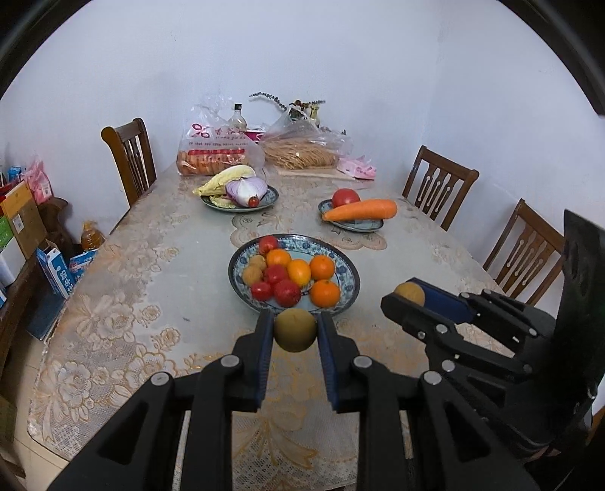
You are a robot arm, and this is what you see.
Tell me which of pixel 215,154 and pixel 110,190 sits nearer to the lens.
Pixel 215,154
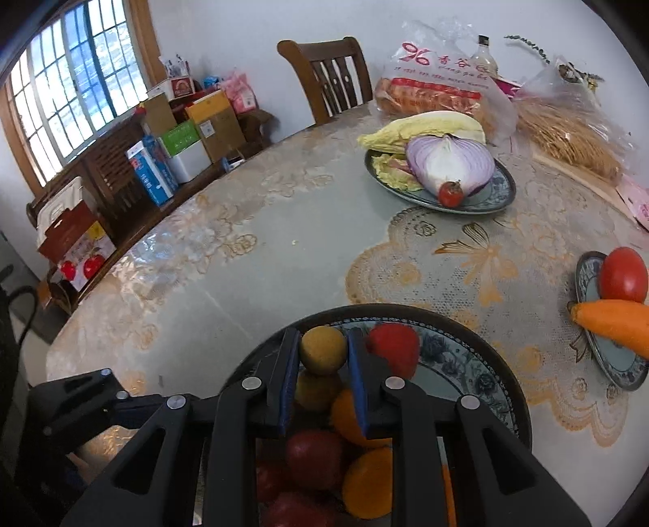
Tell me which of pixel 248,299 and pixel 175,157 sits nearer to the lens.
Pixel 248,299
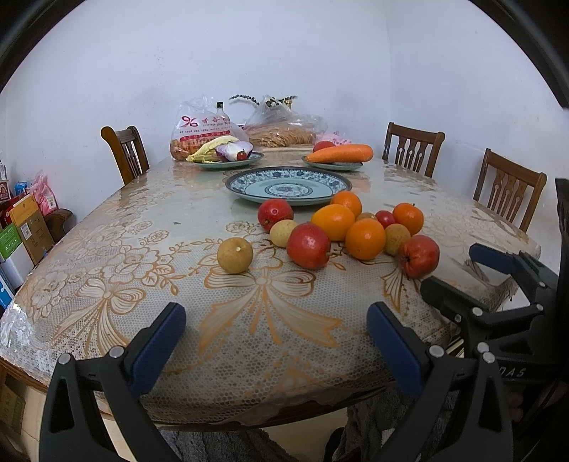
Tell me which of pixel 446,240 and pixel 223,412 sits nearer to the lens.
Pixel 223,412
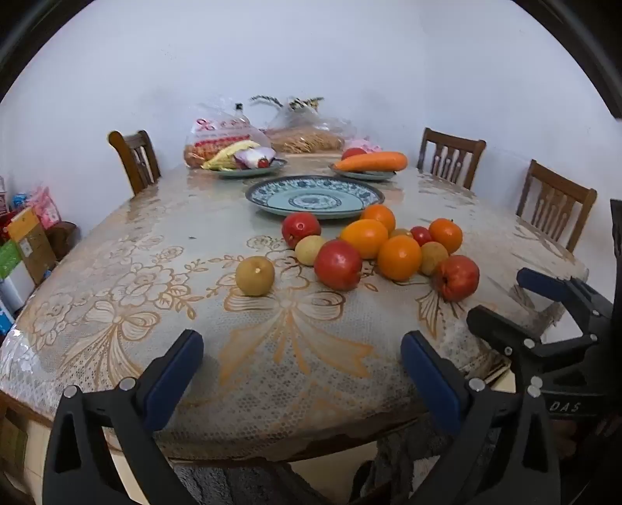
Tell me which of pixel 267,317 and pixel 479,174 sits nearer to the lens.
Pixel 267,317
